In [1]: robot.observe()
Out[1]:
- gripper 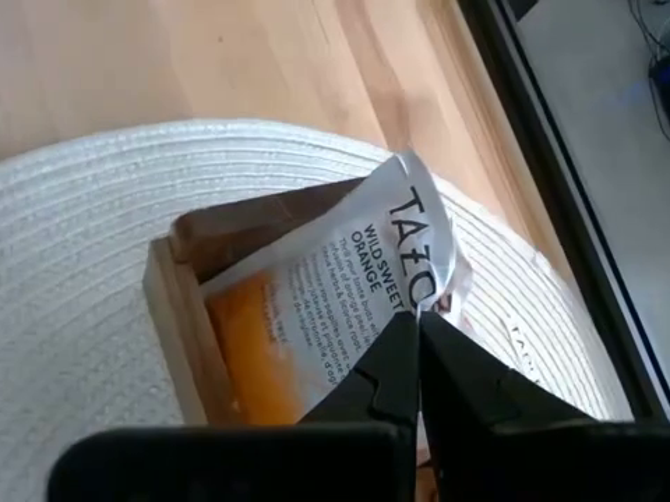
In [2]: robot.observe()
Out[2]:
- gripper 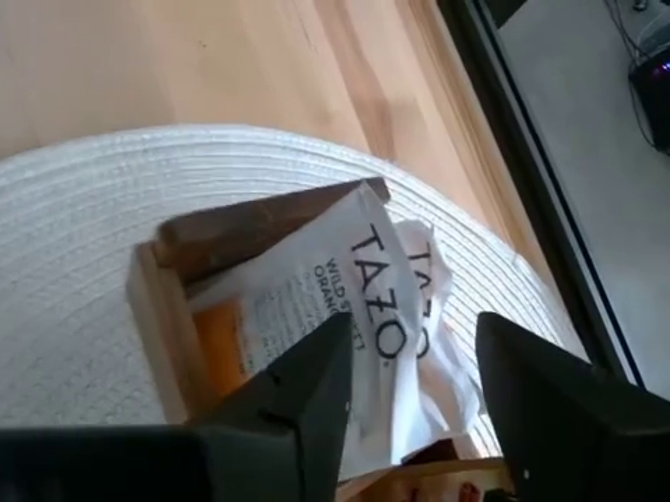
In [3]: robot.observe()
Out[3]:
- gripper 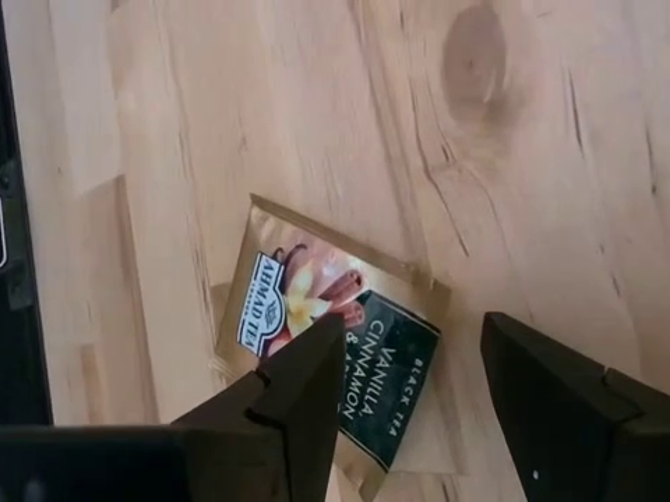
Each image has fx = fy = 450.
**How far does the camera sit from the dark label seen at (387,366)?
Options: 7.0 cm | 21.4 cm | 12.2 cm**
12.2 cm

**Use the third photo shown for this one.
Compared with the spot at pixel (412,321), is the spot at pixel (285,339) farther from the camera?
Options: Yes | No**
Yes

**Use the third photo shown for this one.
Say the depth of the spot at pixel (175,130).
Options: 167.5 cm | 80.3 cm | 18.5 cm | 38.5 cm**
18.5 cm

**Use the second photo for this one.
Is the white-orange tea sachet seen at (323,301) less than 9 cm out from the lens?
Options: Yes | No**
No

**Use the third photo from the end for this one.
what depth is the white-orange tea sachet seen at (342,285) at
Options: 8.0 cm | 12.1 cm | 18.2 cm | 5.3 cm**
12.1 cm

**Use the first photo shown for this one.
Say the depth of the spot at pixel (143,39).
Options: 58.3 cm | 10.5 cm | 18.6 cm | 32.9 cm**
18.6 cm

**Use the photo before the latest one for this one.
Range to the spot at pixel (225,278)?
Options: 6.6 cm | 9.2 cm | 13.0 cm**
13.0 cm

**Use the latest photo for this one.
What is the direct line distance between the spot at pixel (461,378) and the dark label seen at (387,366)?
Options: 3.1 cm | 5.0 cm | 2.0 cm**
2.0 cm

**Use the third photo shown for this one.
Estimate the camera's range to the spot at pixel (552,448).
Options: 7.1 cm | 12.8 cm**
7.1 cm

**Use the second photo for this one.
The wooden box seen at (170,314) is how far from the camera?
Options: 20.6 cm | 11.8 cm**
11.8 cm

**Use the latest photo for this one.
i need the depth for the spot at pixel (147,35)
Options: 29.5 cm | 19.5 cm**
19.5 cm

